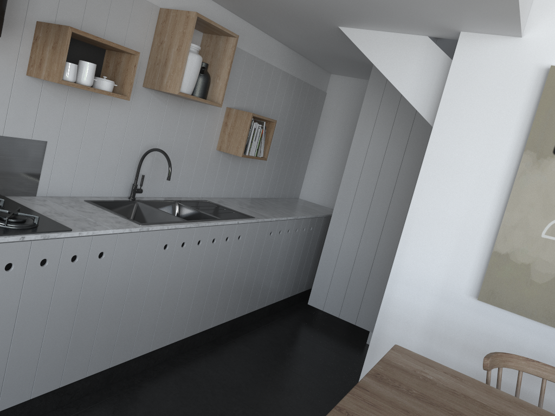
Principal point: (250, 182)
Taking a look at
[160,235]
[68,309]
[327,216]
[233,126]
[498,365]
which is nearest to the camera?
[498,365]

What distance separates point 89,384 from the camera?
7.94ft

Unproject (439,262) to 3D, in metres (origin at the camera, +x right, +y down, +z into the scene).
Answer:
(1.04, 0.44, 2.62)

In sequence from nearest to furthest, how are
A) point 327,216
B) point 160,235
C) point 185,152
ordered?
1. point 160,235
2. point 185,152
3. point 327,216

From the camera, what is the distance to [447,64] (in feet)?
9.14

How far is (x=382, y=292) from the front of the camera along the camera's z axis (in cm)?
397

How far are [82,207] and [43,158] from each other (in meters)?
0.32

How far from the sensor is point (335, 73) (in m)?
5.09

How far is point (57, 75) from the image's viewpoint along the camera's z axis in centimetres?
218

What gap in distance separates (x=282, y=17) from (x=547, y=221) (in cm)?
203

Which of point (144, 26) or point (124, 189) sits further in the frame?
point (124, 189)

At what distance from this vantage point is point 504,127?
2480mm

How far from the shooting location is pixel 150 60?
115 inches

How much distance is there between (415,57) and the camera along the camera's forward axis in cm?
288

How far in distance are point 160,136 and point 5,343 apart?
5.36ft

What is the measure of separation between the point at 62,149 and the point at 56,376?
114cm

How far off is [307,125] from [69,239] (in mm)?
3365

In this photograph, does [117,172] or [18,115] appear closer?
[18,115]

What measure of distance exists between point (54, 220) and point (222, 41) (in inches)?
65.4

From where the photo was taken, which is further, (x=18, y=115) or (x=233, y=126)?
(x=233, y=126)

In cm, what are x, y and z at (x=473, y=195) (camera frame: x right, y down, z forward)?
(119, 7, 254)

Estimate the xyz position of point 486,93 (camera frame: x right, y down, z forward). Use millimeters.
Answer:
(1250, -467, 2527)

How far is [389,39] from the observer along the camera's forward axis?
2.96 metres
